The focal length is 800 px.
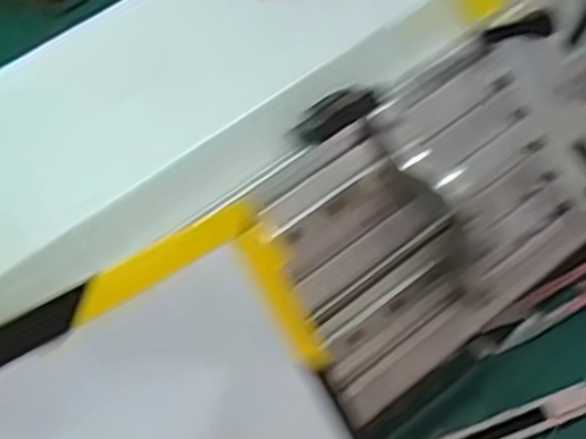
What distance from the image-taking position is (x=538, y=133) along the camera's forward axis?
418 millimetres

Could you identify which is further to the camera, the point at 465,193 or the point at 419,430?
the point at 419,430

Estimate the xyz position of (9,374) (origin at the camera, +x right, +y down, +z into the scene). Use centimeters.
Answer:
(-11.1, 6.1, 32.1)

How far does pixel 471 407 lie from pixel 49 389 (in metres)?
0.224

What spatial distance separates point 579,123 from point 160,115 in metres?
0.229

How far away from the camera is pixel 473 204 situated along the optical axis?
1.160 ft

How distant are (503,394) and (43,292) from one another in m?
0.250

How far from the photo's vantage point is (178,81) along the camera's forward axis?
1.491ft

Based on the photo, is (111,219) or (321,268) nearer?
(321,268)

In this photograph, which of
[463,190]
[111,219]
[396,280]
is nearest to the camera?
[463,190]

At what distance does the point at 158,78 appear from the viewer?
1.481ft

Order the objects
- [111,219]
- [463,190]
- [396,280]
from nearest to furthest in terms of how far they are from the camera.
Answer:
1. [463,190]
2. [396,280]
3. [111,219]

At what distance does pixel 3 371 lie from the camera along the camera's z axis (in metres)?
0.320

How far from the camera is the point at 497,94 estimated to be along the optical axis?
0.414 m

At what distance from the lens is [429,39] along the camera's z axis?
41.7 cm

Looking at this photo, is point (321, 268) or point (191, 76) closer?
point (321, 268)

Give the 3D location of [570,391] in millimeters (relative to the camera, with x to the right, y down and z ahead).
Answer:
(149, 93, 420)

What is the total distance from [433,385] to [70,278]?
0.210 m

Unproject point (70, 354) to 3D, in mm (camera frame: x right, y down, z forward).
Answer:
(-89, 54, 326)

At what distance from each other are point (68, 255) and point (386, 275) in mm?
168

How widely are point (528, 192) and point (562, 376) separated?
4.06 inches

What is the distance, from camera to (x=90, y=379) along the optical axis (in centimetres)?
32.9

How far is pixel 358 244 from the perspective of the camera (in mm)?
382
